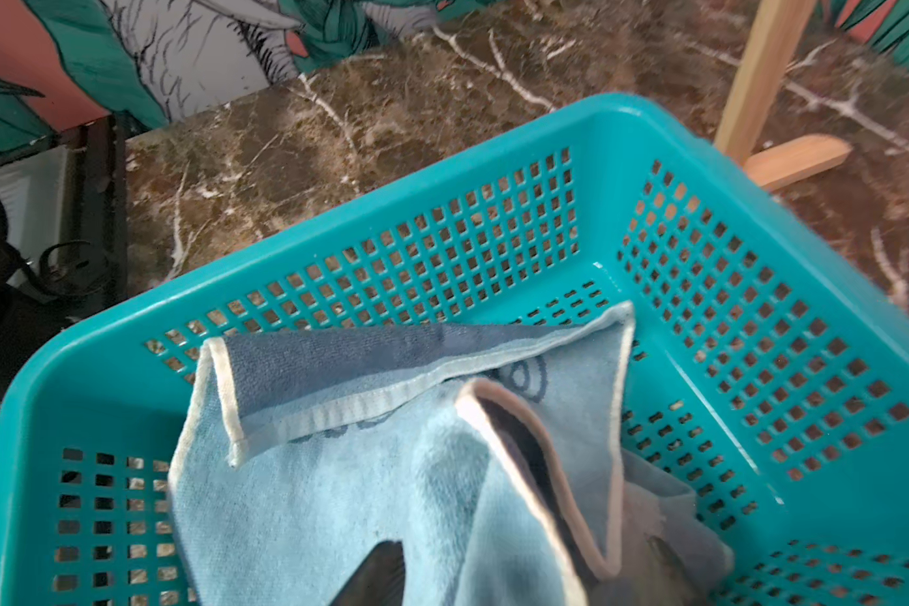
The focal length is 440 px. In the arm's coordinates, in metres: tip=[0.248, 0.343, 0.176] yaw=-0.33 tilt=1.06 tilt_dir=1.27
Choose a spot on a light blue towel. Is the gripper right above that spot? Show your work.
Light blue towel: at (332, 505)
Spot straight below the gripper: (533, 602)
Gap right in the image ≈ -0.104 m
Gap up in the image ≈ 0.038 m
Image right, in the arm's axes = (cos(yaw), sin(yaw)) = (cos(-0.33), sin(-0.33)) = (0.946, -0.324)
Image up, in the arm's axes = (-sin(yaw), cos(yaw)) = (0.324, 0.946)
Move = gap right · image right + gap up · image up = -0.104 · (0.946, -0.324) + 0.038 · (0.324, 0.946) = (-0.086, 0.070) m
Goal = tip + move = (0.248, 0.343) + (-0.086, 0.070) = (0.162, 0.413) m
Length of the move = √((-0.086)² + 0.070²) = 0.111 m
Lined up (within 0.02 m)? 0.111 ≥ 0.02, so no
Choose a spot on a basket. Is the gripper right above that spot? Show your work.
Basket: at (370, 204)
Spot straight below the gripper: (533, 602)
Gap right in the image ≈ -0.081 m
Gap up in the image ≈ 0.163 m
Image right, in the arm's axes = (cos(yaw), sin(yaw)) = (cos(-0.33), sin(-0.33)) = (0.946, -0.324)
Image up, in the arm's axes = (-sin(yaw), cos(yaw)) = (0.324, 0.946)
Move = gap right · image right + gap up · image up = -0.081 · (0.946, -0.324) + 0.163 · (0.324, 0.946) = (-0.024, 0.180) m
Goal = tip + move = (0.248, 0.343) + (-0.024, 0.180) = (0.224, 0.523) m
Length of the move = √((-0.024)² + 0.180²) = 0.182 m
Lined up (within 0.02 m)? 0.182 ≥ 0.02, so no
